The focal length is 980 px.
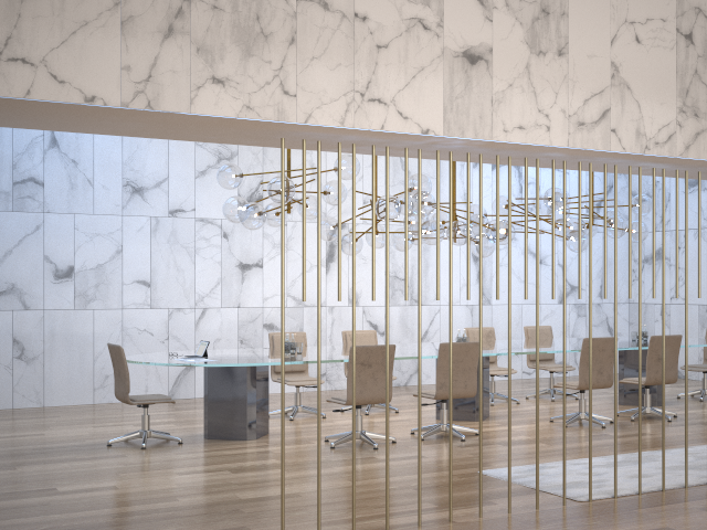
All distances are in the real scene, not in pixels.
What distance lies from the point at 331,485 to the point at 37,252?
668cm

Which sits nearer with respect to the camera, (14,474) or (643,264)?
(14,474)

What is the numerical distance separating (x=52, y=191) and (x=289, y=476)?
21.2 feet

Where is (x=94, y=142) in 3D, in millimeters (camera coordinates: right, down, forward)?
(-3402, -1603, 13104)

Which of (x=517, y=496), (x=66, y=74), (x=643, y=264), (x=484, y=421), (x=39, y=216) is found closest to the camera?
(x=66, y=74)

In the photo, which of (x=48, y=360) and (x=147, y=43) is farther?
(x=48, y=360)

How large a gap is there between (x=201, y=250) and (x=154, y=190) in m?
1.04

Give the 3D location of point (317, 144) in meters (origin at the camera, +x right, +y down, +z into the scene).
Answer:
(-0.22, -0.74, 6.04)

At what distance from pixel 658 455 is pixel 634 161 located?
2.95 meters

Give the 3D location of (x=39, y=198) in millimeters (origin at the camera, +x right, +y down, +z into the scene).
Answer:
(-4020, -853, 12777)

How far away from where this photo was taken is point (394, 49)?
5.98 meters

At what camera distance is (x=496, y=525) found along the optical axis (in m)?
6.32

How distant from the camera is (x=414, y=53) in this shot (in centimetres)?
605

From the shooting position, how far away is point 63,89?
16.7 ft

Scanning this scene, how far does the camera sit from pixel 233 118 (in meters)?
5.55

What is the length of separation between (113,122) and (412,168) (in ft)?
32.5

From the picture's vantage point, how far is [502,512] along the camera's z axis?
6.66m

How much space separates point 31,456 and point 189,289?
4.84 m

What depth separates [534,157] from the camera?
7.11 metres

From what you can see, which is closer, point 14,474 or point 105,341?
point 14,474

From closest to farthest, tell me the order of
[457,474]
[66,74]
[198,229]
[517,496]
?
[66,74], [517,496], [457,474], [198,229]

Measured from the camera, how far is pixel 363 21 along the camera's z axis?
232 inches

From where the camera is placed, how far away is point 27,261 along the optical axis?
12.7 meters
